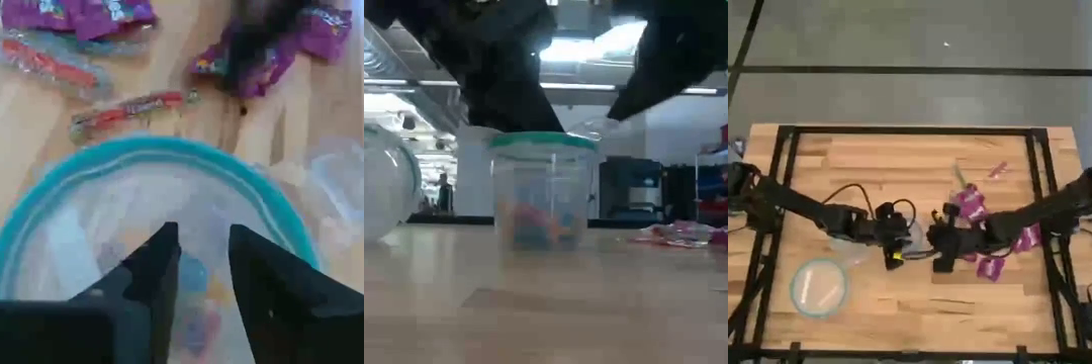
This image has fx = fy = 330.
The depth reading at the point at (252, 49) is 9.2 inches.
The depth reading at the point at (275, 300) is 2.7 inches.
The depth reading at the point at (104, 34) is 9.8 inches.
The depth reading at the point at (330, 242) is 8.0 inches.
